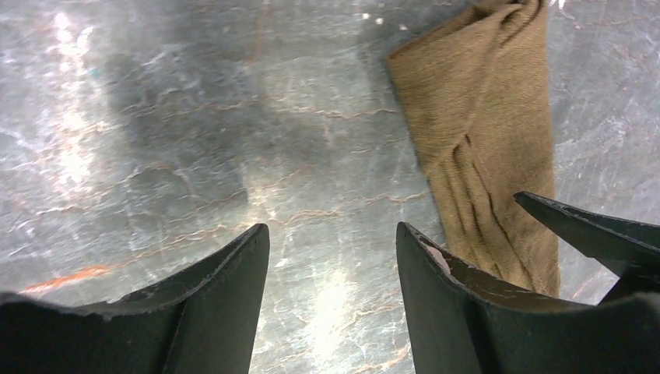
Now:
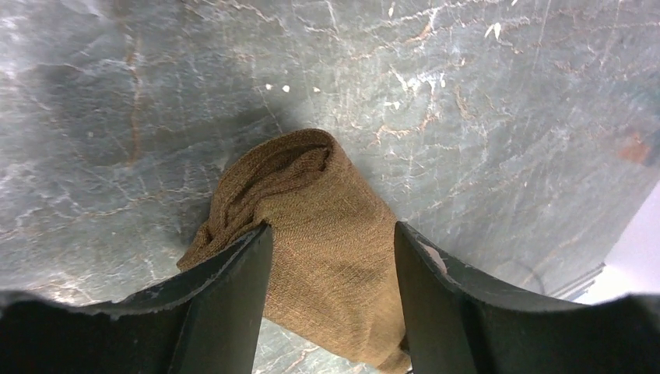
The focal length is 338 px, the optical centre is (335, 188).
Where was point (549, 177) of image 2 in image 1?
[603, 173]
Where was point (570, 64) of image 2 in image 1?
[628, 50]
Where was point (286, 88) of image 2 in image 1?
[379, 20]
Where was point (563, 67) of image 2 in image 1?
[621, 52]
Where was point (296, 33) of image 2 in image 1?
out of view
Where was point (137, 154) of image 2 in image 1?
[255, 56]
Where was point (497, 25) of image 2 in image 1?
out of view
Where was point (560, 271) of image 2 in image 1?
hidden
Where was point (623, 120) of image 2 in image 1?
out of view
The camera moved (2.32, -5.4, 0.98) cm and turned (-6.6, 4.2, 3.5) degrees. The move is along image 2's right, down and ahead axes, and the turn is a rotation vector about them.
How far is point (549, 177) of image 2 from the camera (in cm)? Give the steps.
Match in image 1: (603, 173)
Lens distortion: small
With the camera's turn undone = (603, 173) rotated by (6.6, -4.2, -3.5) degrees = (566, 120)
Shift in y = 120 - 177 = -57 px
Pixels from centre = 120 - 188 = -68 px
Depth = (focal length · move down - pixels from centre · move ahead) / shift = (338 · (-5.4) - (-68) · 0.98) / (-57) = (-1825.2 - (-66.64)) / (-57) = -1758.56 / (-57) = 30.9 cm
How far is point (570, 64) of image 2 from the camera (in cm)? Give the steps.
Match in image 1: (628, 50)
Lens distortion: small
With the camera's turn undone = (628, 50) rotated by (6.6, -4.2, -3.5) degrees = (592, -5)
Shift in y = -5 - 64 = -69 px
Pixels from centre = -5 - 188 = -193 px
Depth = (focal length · move down - pixels from centre · move ahead) / shift = (338 · (-5.4) - (-193) · 0.98) / (-69) = (-1825.2 - (-189.14)) / (-69) = -1636.06 / (-69) = 23.7 cm
